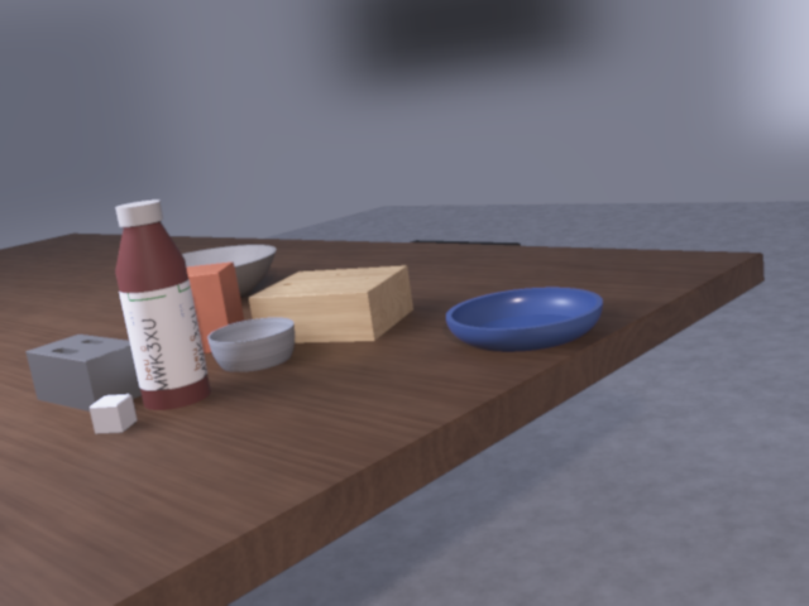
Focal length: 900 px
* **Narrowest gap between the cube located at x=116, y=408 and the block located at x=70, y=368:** 0.031 metres
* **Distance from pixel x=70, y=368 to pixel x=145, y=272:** 0.106 metres
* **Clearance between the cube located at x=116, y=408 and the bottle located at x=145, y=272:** 0.021 metres
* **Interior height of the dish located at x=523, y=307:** 0.019 metres
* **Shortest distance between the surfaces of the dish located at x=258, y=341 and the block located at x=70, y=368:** 0.054 metres
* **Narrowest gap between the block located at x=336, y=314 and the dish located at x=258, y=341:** 0.012 metres
